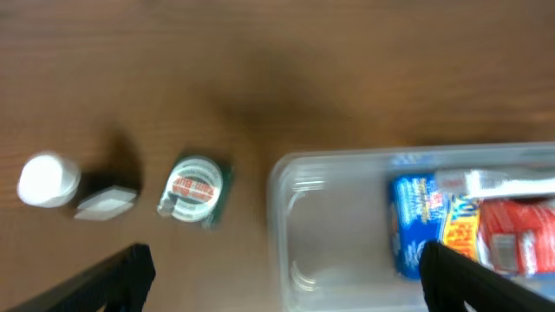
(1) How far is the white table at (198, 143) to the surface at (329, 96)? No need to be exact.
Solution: not in frame
(2) Find any container and give the pixel.
Solution: (337, 226)
(3) Nearer to camera: the small round green-and-white packet, or the surface at (484, 121)?
Solution: the small round green-and-white packet
(4) Point to a white cap, then give the depth in centimeters.
Solution: (48, 180), 20 cm
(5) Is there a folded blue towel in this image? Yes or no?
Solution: no
